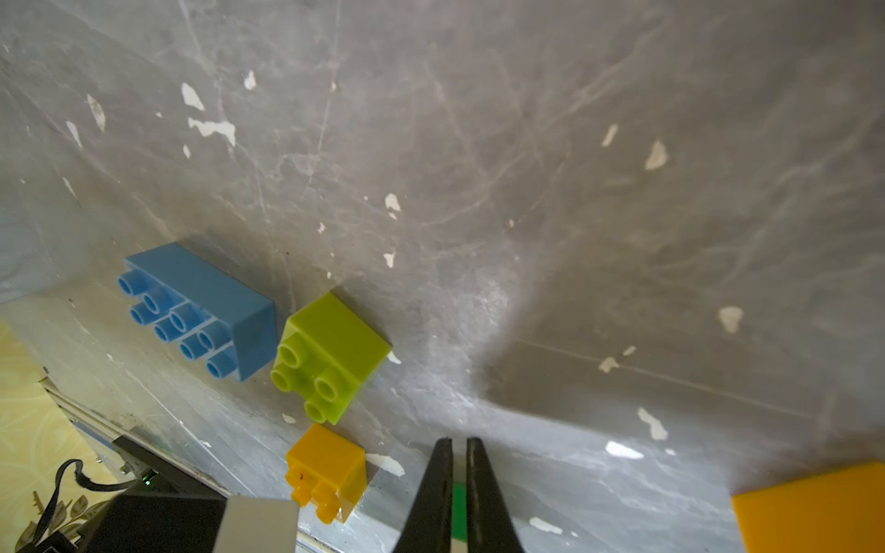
[request] In a coordinate system for this image where y increases upward, would the lime brick at (331, 355) get a higher y value than the yellow brick at (327, 472)? Answer in JSON.
[reply] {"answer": "yes"}
[request] If a waterline drawn on the image rose steadily from its bottom edge, which of the long blue brick at (206, 306) or the yellow brick at (327, 472) would it reach last? Answer in JSON.
[reply] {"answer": "the long blue brick"}
[request] Could the gripper sweep through the whole right half of the photo and hit the long blue brick at (206, 306)? Answer in JSON.
[reply] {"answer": "no"}
